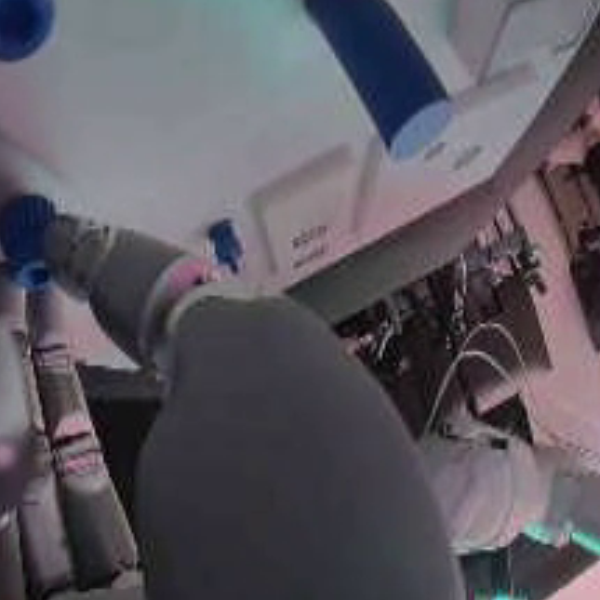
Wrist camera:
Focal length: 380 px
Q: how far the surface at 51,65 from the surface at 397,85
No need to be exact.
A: 8 cm
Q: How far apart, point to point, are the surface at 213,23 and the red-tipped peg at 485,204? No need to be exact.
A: No red-tipped peg visible
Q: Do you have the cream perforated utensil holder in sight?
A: Nope
